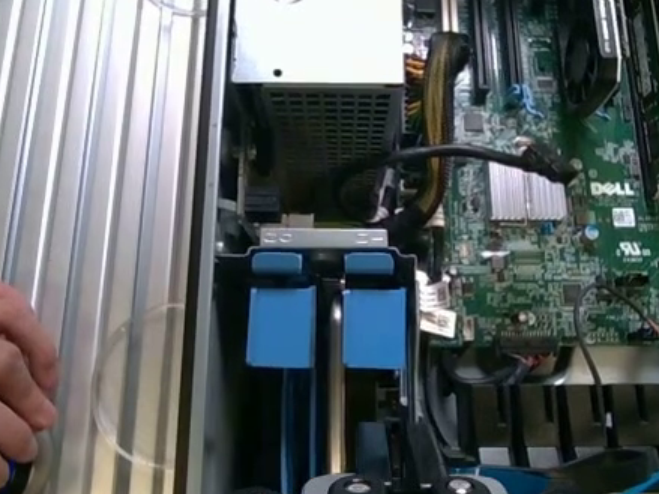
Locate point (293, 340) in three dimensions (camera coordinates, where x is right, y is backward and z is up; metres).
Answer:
(-0.012, -0.200, -0.031)

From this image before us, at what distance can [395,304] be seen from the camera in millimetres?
202

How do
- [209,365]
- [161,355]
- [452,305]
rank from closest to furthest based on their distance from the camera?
[209,365] < [452,305] < [161,355]

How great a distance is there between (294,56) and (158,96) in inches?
8.45

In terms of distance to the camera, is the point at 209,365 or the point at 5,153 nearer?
the point at 209,365

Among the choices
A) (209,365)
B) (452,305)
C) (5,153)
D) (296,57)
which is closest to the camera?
(209,365)

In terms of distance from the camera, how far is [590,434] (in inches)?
9.88

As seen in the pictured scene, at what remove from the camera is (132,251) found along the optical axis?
1.231 feet

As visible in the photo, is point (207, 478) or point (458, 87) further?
point (458, 87)

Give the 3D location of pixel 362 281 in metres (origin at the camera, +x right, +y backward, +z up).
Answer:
(0.012, -0.206, -0.012)

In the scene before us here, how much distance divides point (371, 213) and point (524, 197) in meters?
0.09

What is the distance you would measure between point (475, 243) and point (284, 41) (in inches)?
7.20

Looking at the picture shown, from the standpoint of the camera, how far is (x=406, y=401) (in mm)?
201

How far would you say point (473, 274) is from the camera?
343mm

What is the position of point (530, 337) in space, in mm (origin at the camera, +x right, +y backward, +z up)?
(113, -331, -51)

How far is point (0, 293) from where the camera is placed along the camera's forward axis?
12.44 inches

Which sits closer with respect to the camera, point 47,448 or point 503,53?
point 47,448

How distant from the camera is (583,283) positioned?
1.117 feet

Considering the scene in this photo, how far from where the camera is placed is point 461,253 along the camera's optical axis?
346 mm

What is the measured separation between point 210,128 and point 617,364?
27.5 centimetres

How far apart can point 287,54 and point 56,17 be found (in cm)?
28.2

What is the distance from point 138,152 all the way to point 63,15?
0.12 meters

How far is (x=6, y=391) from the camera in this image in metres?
0.30
